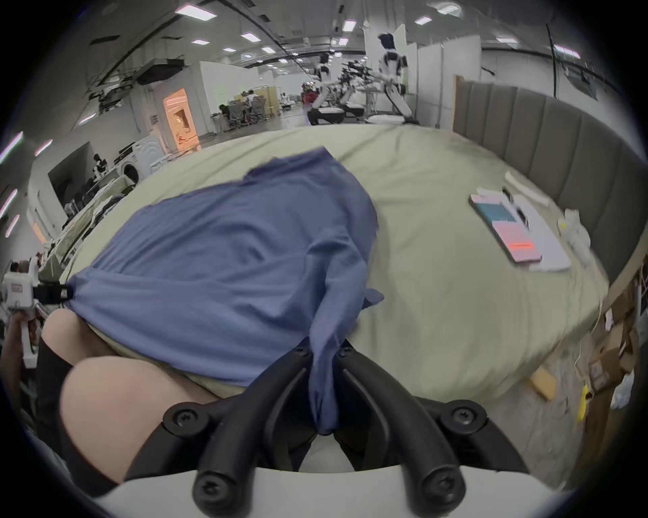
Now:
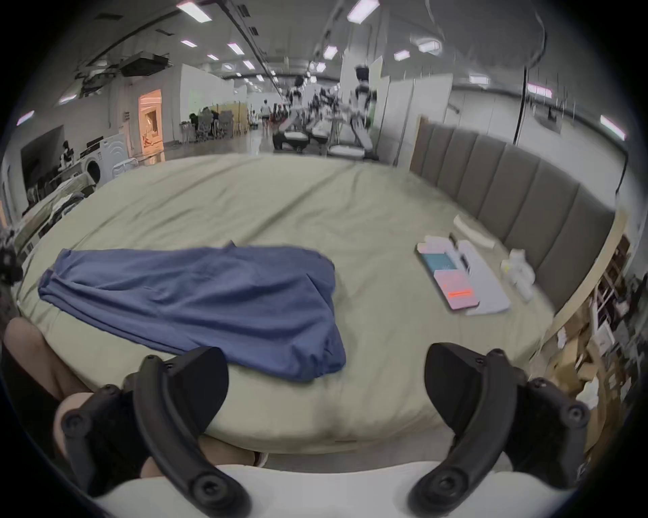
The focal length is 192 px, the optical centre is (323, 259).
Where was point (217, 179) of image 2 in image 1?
[255, 153]
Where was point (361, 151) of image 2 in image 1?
[401, 117]
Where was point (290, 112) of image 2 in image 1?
[321, 88]
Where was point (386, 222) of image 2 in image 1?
[434, 175]
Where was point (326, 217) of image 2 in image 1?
[370, 171]
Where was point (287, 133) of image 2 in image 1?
[321, 109]
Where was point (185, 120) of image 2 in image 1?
[216, 111]
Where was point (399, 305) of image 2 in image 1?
[457, 254]
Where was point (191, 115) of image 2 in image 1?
[221, 106]
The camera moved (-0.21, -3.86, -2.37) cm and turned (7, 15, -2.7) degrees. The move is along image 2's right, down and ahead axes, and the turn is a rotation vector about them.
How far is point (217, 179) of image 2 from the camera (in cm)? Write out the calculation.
Same point in image 1: (255, 153)
Lens distortion: too large to triangulate
Estimated depth: about 55.7 cm
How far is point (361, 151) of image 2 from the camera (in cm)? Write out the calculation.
Same point in image 1: (401, 117)
Lens distortion: too large to triangulate
Estimated depth: about 233.6 cm
